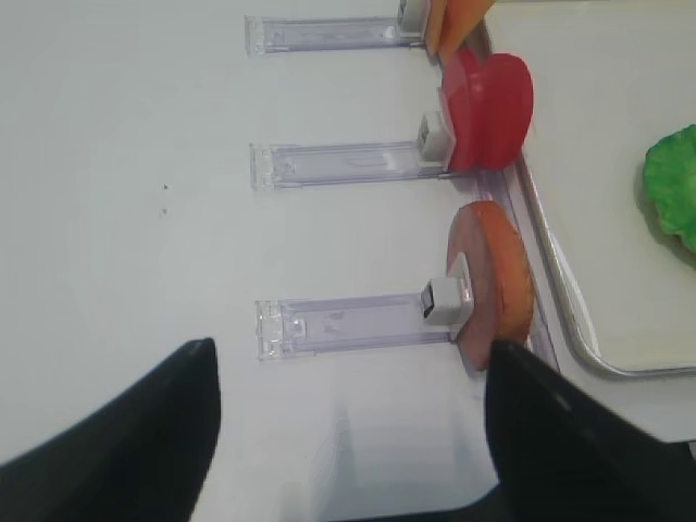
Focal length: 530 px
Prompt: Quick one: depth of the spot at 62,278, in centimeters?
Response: 34.9 centimeters

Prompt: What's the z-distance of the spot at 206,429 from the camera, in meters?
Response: 0.110 meters

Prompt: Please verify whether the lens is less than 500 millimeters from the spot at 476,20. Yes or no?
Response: Yes

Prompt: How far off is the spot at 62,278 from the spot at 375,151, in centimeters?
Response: 23.5 centimeters

